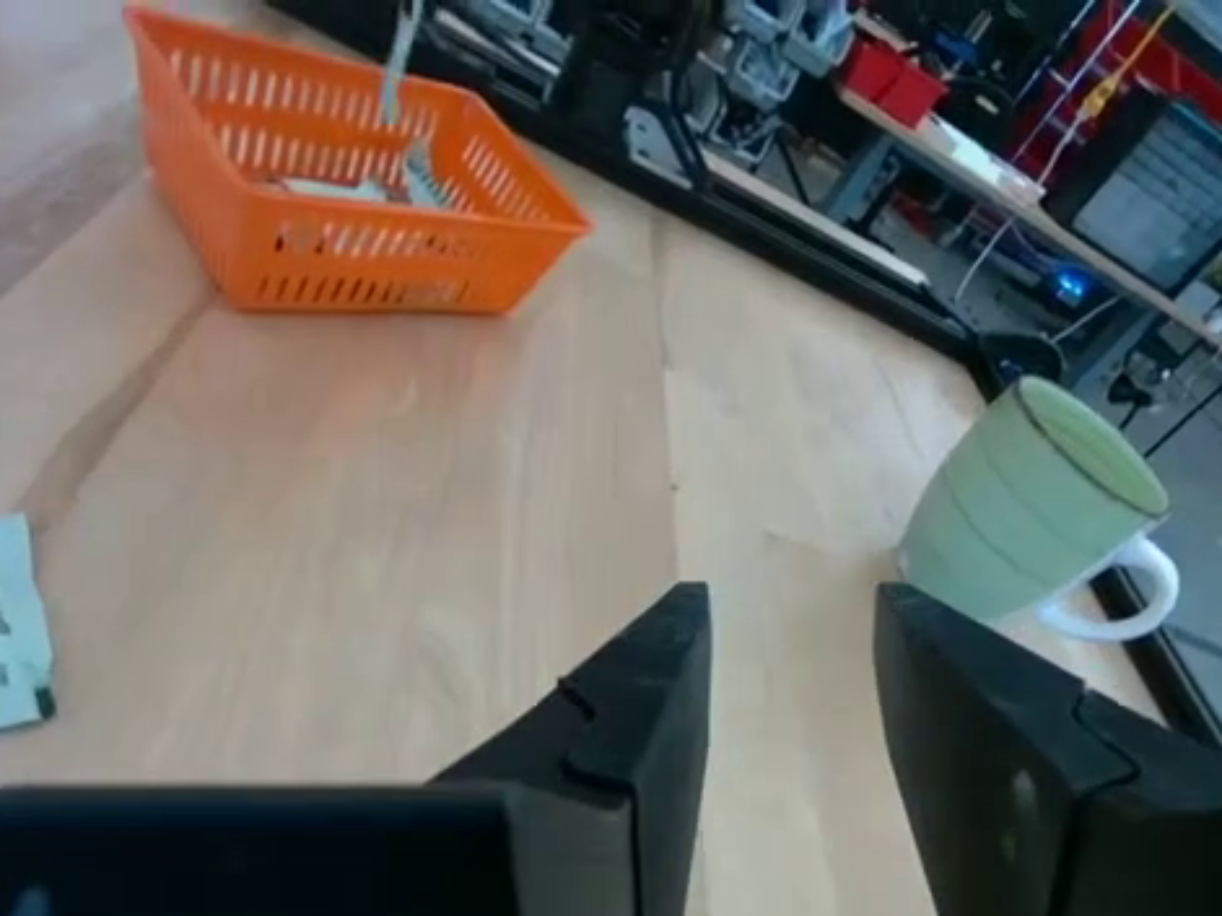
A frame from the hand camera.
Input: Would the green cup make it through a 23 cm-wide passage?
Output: Yep
